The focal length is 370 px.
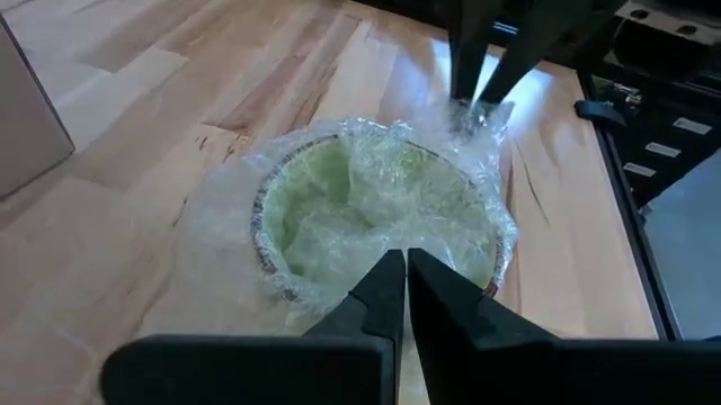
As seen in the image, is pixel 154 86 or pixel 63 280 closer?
pixel 63 280

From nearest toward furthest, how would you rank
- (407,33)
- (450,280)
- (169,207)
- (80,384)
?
(450,280), (80,384), (169,207), (407,33)

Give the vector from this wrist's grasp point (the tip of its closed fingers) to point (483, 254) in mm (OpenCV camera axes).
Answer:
(36, 0, 29)

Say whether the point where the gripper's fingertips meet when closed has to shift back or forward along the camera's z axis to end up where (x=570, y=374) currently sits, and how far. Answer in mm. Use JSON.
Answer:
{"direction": "back", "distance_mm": 74}

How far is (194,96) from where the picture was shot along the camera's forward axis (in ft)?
1.000

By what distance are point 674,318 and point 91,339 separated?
0.359 metres

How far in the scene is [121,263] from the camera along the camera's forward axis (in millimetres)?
206

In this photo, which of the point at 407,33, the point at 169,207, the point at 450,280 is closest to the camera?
the point at 450,280

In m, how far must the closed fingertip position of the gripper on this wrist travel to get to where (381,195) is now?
0.051

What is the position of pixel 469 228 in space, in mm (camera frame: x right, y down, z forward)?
(42, 9, 146)

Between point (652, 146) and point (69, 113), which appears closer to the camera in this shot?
point (69, 113)

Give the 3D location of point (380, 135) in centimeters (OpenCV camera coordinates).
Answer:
(0.7, -3.0, 15.8)

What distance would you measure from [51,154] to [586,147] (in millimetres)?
446

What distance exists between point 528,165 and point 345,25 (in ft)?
0.891

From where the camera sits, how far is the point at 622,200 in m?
0.323

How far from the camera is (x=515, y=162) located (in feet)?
1.092

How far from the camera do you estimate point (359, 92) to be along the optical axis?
35.6 centimetres

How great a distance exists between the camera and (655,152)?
52.0 cm

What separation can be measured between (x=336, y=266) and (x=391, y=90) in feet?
0.901

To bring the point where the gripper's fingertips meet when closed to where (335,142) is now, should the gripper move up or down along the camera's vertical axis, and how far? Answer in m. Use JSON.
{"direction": "up", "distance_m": 0.046}

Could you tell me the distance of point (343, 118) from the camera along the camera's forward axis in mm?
326

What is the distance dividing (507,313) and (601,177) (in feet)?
1.121

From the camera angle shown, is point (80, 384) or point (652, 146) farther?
point (652, 146)

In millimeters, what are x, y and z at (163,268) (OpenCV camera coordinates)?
(-115, 36, 209)

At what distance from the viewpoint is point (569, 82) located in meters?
0.455

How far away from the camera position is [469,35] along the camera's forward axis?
0.529ft

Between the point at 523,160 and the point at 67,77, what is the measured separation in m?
0.392
